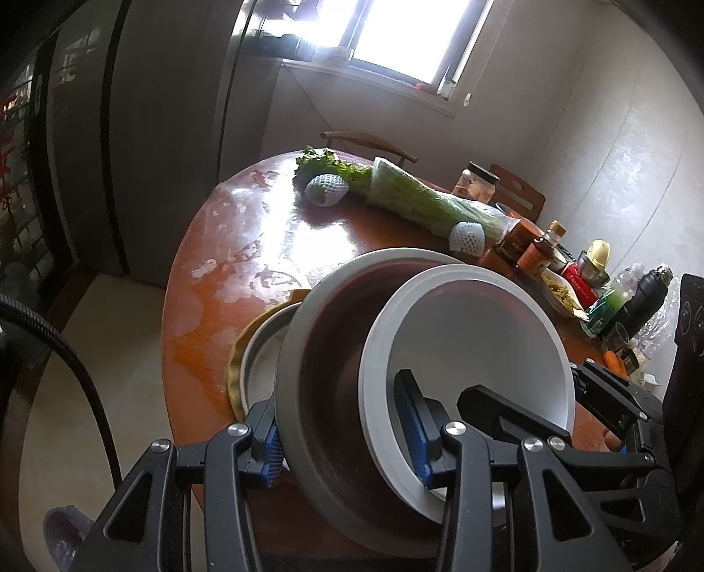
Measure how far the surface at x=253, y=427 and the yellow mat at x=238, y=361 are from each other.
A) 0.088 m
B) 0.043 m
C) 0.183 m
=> A
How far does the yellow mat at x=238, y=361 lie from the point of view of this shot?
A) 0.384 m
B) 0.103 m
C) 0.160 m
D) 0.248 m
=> C
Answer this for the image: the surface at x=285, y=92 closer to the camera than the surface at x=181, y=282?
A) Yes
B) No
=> B
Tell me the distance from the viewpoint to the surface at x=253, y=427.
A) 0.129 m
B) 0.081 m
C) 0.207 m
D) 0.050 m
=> B
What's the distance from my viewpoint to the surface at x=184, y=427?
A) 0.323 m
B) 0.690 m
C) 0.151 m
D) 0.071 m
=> C
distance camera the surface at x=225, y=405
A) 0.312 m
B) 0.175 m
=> B
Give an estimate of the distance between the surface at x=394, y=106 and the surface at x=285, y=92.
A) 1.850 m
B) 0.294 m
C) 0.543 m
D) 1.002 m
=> C
